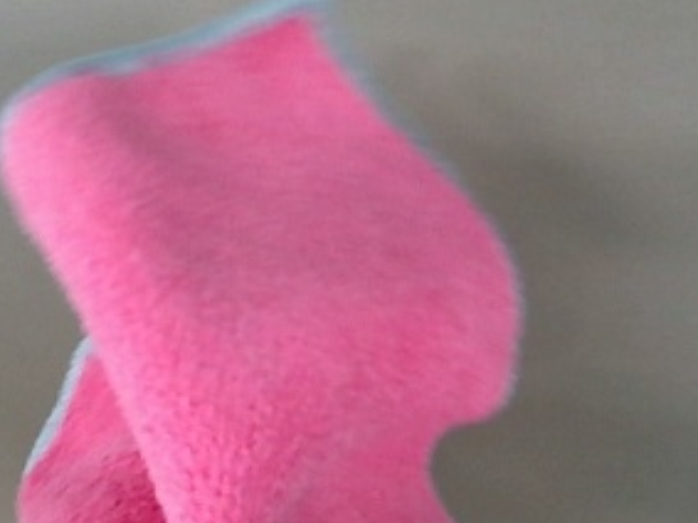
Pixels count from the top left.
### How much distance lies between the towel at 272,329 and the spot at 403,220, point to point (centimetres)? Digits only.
4.3

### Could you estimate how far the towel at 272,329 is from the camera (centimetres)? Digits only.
16.0

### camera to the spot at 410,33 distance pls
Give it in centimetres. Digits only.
32.1

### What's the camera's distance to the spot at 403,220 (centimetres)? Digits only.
19.1

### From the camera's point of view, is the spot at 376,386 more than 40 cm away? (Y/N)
N.

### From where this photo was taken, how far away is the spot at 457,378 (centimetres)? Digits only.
18.0

